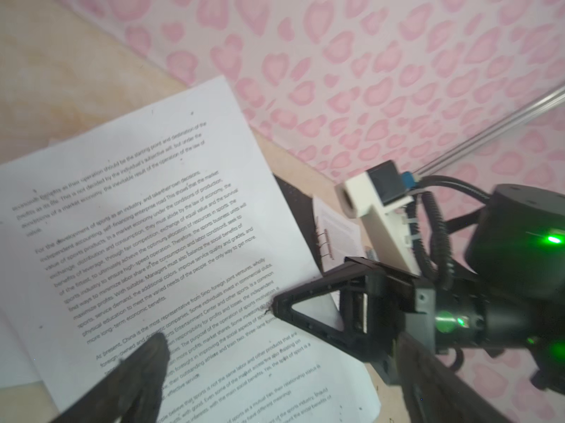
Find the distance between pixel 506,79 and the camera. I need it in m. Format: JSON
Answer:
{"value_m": 0.615}
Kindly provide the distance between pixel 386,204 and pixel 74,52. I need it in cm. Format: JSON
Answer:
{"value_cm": 43.0}
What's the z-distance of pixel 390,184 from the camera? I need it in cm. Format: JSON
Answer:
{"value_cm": 19.0}
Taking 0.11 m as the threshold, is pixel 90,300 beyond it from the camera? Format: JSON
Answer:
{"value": true}
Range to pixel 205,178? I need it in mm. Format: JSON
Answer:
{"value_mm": 204}
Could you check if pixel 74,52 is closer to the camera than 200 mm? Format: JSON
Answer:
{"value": false}
